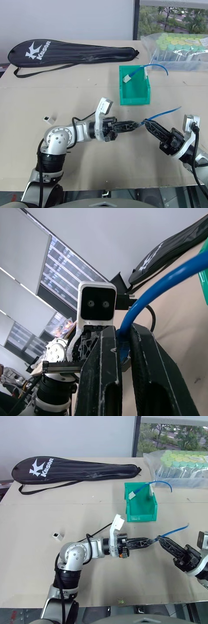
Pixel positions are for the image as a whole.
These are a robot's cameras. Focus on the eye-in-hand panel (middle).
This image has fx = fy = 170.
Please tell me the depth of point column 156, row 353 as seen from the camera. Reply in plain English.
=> Looking through the camera, point column 156, row 353 is about 6.6cm away.
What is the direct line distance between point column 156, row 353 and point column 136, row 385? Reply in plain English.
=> Taking depth into account, point column 156, row 353 and point column 136, row 385 are 1.5cm apart.
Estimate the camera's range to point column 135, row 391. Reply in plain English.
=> Looking through the camera, point column 135, row 391 is about 6.8cm away.
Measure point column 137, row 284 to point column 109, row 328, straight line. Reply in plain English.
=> From point column 137, row 284 to point column 109, row 328 it is 63.0cm.
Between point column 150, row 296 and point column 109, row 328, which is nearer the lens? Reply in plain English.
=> Between point column 109, row 328 and point column 150, row 296, the one that comes first in depth is point column 150, row 296.
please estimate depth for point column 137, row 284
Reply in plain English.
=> Point column 137, row 284 has a depth from the camera of 69.1cm.
